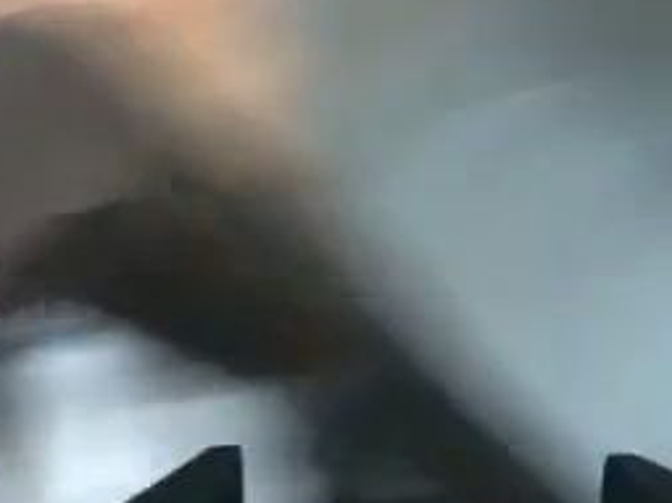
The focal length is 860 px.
- How far apart, point to point, are the surface at (11, 483) and the surface at (586, 40) in centimetres?
- 21.8 centimetres
- Could you figure out which of the surface at (235, 380) and the surface at (586, 40) is farther away?
- the surface at (586, 40)
- Along the viewing direction, how far away is the surface at (288, 117) in centimetres?
- 25.9 centimetres
- What's the range from the camera to the surface at (183, 330) in centimetres?
- 23.7 centimetres
- How much is the distance from the surface at (288, 117) to the surface at (338, 309) in centimetres?
- 6.0 centimetres
- What depth would a depth sensor at the camera report for the surface at (338, 309) in centimetres?
- 24.5 centimetres
- From where this photo was taken, how far away is the surface at (11, 483) in centimetres?
- 22.1 centimetres
